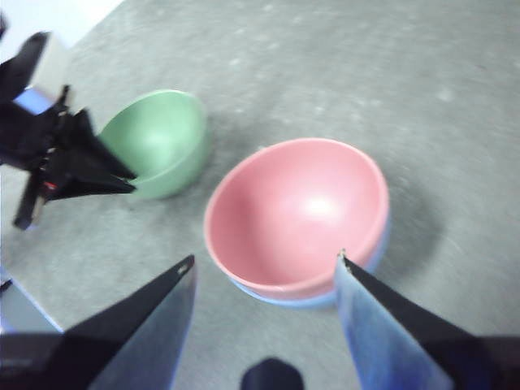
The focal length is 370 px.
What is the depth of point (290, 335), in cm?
32.6
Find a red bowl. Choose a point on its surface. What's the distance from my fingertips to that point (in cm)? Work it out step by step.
Where the fingertips would meet: pixel (266, 264), depth ≈ 13.4 cm
Red bowl: pixel (301, 211), depth ≈ 37.0 cm
Ahead = object depth - fingertip depth = 37.0 - 13.4 = 23.6 cm
Right of the fingertips ≈ 3.5 cm
Down from the fingertips ≈ -0.8 cm
Total distance = √(ahead² + right² + down²) = √(23.6² + 3.5² + (-0.8)²) = 23.9 cm
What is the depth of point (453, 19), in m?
0.48
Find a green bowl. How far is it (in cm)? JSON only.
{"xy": [158, 142], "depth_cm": 51.2}
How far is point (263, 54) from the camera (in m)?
0.57
